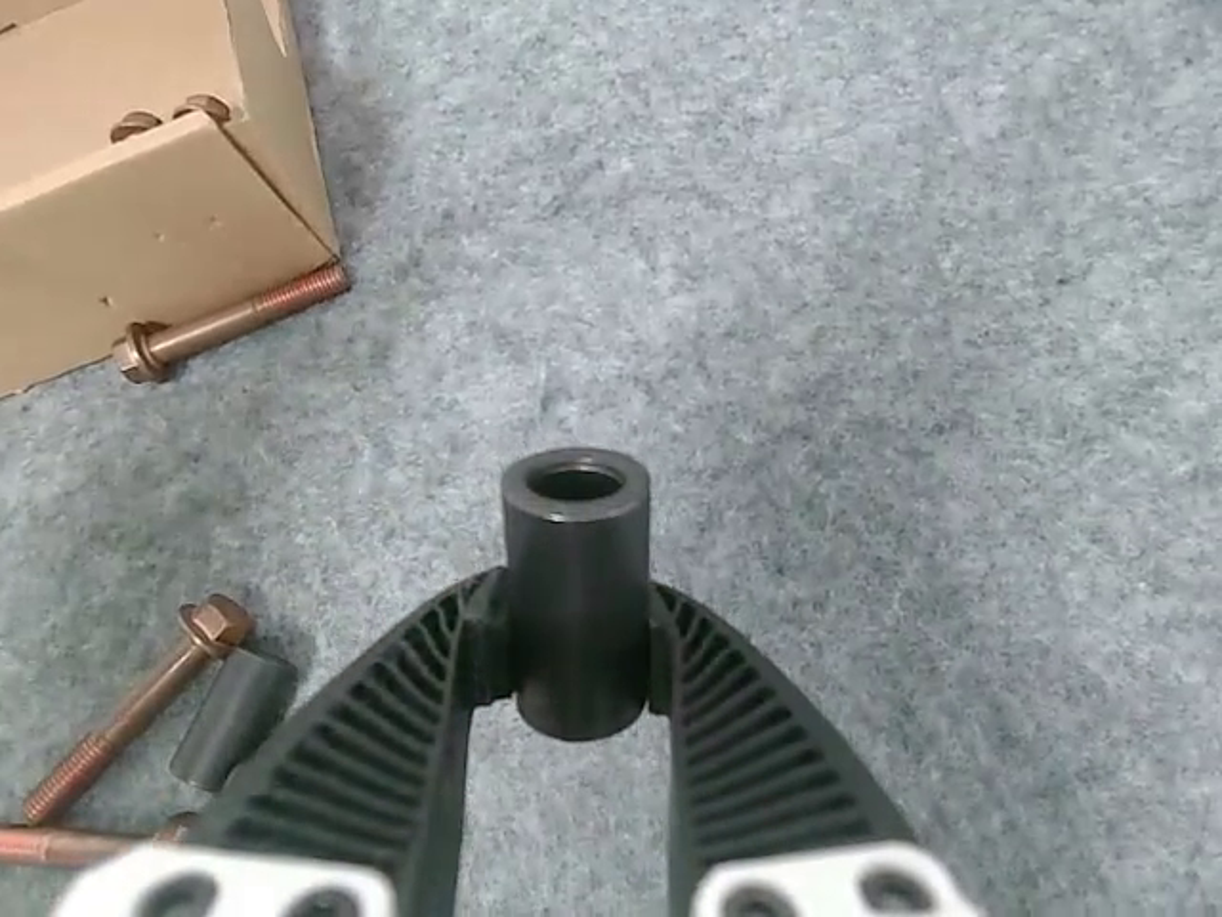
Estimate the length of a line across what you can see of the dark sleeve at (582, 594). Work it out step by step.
Real size ≈ 1.9 cm
Opposite edges: (508, 594), (648, 594)
Size in the image = 648 − 508 = 140 px
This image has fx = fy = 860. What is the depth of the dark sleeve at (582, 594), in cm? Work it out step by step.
Distance from the camera = focal length × real size / size in the image = 860 × 1.9 / 140 = 11.7 cm
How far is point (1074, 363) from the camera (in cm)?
23.0
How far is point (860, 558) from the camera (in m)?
0.221
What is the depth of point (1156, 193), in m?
0.244
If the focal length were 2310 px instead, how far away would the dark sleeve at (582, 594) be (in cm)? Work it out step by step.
Distance from the camera = focal length × real size / size in the image = 2310 × 1.9 / 140 = 31.4 cm
